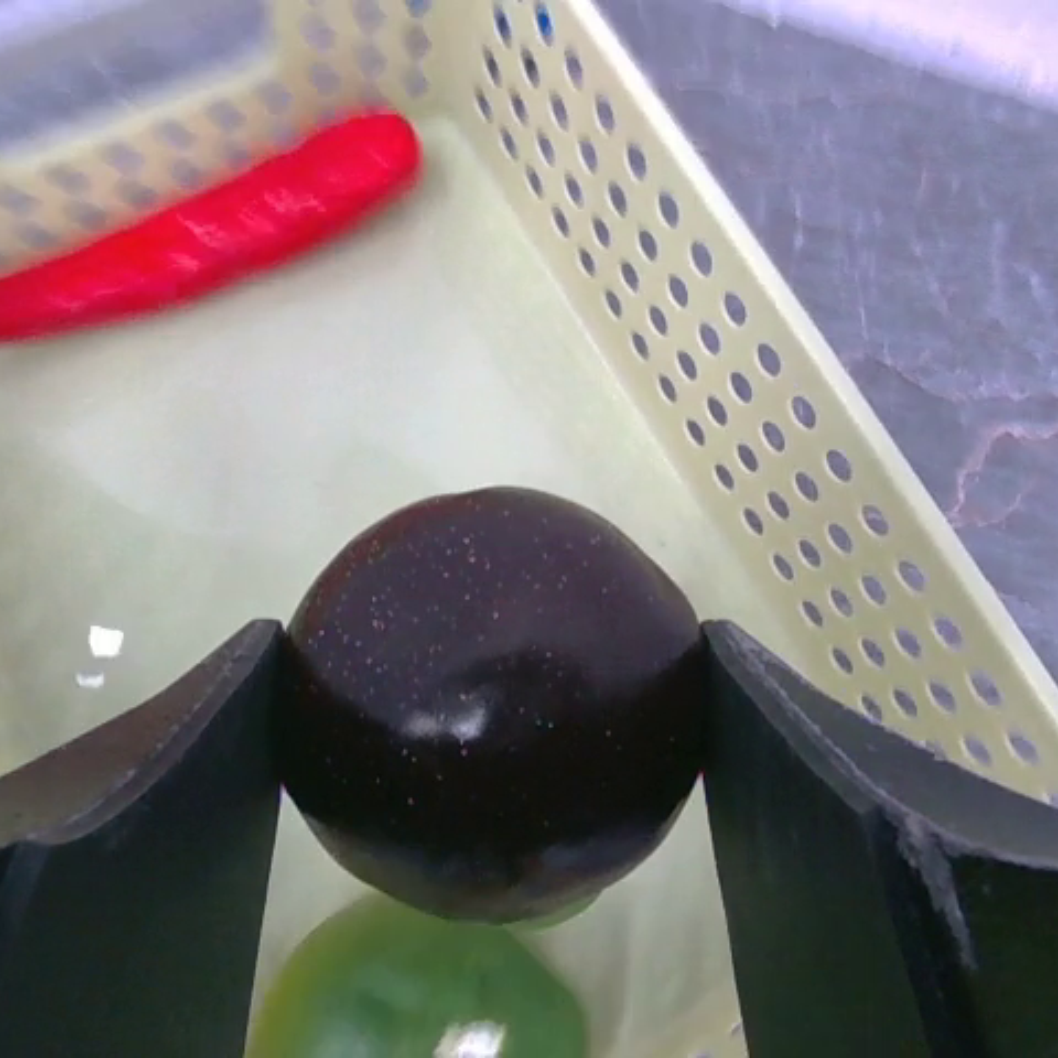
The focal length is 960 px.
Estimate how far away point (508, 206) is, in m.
0.30
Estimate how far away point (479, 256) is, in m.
0.30
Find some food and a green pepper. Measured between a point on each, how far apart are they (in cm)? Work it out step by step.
Food: pixel (488, 732), depth ~ 11.6 cm
Green pepper: pixel (404, 981), depth ~ 19.4 cm
Gap across the image ~ 7.0 cm
Depth gap = 19.4 - 11.6 = 7.8 cm
Total distance = sqrt(gap across the image**2 + depth gap**2) = sqrt(7.0**2 + 7.8**2) = 10.5 cm
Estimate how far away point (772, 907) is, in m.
0.10
